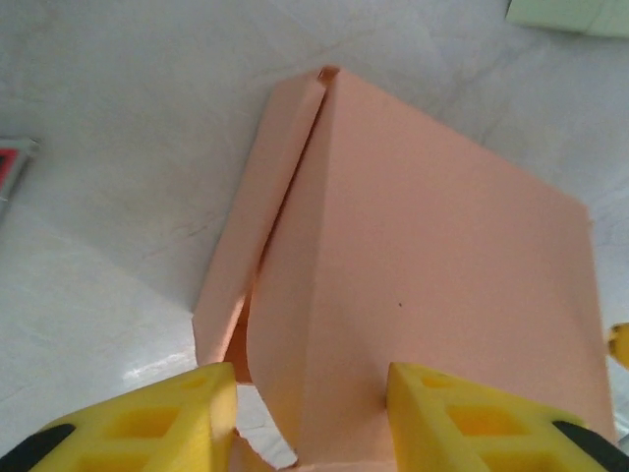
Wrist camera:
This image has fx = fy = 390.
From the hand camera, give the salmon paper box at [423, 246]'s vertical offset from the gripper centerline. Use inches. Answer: 0.7 inches up
